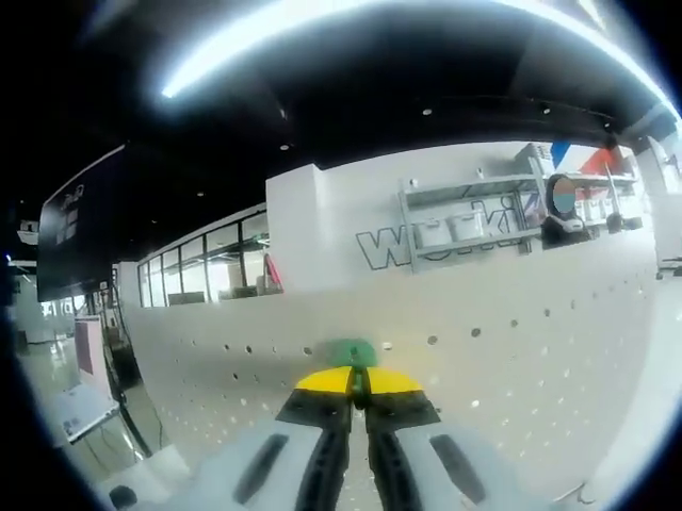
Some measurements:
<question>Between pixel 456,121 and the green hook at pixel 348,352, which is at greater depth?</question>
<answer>Pixel 456,121</answer>
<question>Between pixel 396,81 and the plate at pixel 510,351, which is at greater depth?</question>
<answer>Pixel 396,81</answer>
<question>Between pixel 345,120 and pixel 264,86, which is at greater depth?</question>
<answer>Pixel 345,120</answer>
